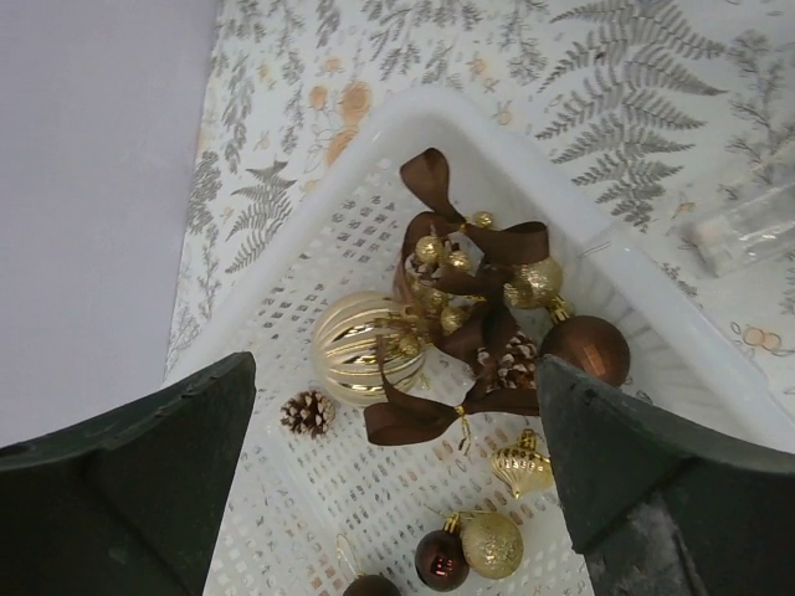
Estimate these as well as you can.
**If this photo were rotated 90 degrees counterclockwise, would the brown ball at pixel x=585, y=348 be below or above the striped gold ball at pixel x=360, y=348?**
Above

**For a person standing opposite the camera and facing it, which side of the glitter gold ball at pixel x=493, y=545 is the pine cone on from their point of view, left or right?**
Right

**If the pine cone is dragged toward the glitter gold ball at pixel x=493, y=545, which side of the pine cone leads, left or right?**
Right

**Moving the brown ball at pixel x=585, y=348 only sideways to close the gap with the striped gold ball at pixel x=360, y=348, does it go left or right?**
Left

